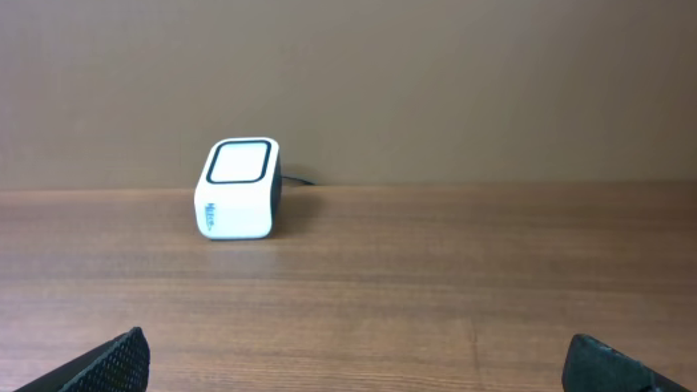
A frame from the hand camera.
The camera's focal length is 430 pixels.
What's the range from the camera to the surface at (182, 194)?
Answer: ~64.1 centimeters.
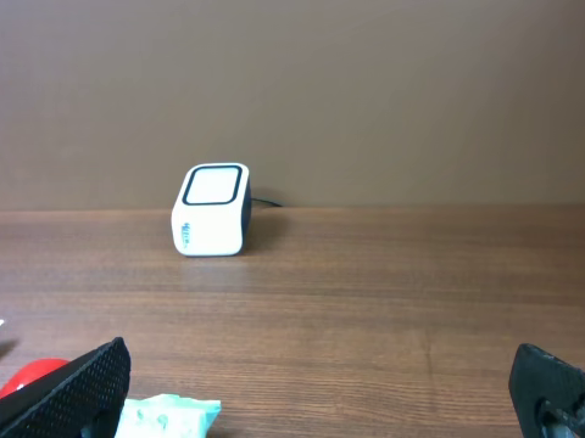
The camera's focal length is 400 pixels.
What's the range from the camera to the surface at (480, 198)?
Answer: ~59.2 centimeters.
